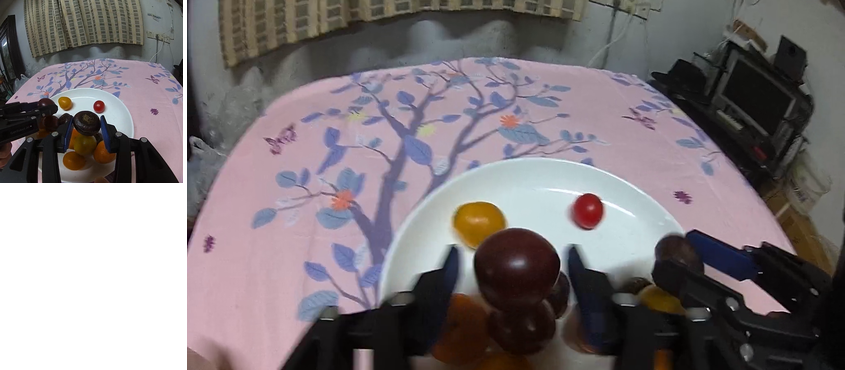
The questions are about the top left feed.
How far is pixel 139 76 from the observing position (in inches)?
13.87

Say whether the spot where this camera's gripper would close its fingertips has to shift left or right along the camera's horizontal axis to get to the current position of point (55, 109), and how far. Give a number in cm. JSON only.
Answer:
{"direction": "left", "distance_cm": 6.2}

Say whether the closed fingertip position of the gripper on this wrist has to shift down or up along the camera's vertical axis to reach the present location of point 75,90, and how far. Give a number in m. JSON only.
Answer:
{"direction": "up", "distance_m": 0.045}

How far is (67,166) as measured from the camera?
99 millimetres

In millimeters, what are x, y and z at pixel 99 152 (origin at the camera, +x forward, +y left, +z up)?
(109, -14, -94)

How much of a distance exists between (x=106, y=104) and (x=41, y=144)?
0.194 m

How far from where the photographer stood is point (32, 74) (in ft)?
3.160

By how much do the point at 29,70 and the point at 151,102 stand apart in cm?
144.6

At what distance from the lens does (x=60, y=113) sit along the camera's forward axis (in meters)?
0.235

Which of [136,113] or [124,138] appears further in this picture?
[136,113]

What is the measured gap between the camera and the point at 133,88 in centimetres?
29.4

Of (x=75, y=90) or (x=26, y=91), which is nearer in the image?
(x=75, y=90)

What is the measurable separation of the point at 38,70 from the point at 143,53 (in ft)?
4.362

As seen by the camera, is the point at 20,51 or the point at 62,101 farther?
the point at 20,51

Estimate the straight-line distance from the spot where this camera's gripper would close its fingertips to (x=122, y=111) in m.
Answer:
0.102

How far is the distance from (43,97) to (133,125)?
33.6cm

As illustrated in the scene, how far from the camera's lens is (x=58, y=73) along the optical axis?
0.468m

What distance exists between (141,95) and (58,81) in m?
0.358

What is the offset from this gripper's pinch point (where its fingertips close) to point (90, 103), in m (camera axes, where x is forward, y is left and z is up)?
(0.121, -0.002, 0.009)

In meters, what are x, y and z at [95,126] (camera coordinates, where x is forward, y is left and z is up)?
(0.103, -0.005, -0.043)

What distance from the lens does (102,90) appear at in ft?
0.826

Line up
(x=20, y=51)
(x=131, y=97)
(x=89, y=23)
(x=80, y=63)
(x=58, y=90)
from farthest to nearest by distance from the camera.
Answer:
(x=20, y=51), (x=89, y=23), (x=80, y=63), (x=58, y=90), (x=131, y=97)

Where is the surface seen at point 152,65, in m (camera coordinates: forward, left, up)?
(0.426, -0.382, 0.167)

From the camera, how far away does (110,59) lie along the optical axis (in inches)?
20.32

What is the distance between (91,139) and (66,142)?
2.51 inches

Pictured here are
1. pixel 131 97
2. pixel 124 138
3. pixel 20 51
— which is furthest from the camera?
pixel 20 51

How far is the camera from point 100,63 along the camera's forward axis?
0.484m
